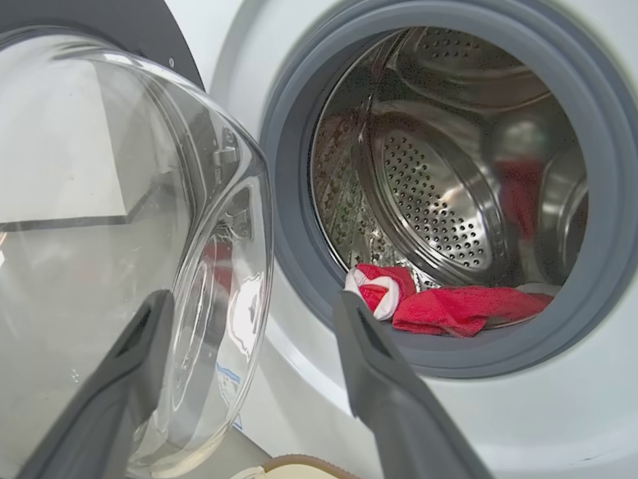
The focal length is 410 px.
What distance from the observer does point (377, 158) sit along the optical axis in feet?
2.675

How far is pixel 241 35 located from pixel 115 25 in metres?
0.181

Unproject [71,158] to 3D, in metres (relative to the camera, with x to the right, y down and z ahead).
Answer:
(-0.132, -0.044, 0.198)

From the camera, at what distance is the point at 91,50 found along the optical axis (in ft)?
0.722

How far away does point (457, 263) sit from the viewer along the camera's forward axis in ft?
2.535

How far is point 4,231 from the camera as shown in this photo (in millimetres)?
162

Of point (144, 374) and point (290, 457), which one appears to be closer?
point (144, 374)

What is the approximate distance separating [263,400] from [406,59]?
0.594 m

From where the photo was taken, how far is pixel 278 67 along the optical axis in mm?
413

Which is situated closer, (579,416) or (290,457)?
(579,416)

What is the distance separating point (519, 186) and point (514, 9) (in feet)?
1.414

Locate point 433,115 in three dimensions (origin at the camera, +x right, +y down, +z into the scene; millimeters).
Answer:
(182, -201, 721)

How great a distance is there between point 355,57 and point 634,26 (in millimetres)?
223

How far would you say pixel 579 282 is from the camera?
0.309m

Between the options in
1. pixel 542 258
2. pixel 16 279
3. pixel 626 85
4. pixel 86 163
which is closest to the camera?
pixel 16 279

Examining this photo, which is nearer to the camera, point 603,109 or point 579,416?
point 603,109

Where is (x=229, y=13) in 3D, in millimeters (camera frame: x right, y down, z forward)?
(-89, -224, 405)

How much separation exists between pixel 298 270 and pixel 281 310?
0.068 meters

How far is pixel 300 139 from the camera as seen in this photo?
476mm

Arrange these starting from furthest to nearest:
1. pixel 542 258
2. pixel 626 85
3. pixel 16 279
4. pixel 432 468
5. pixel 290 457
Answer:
pixel 542 258, pixel 290 457, pixel 626 85, pixel 16 279, pixel 432 468

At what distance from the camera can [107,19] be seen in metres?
0.253

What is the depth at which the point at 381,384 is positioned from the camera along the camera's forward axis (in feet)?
0.259

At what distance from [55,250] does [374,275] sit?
1.285 feet
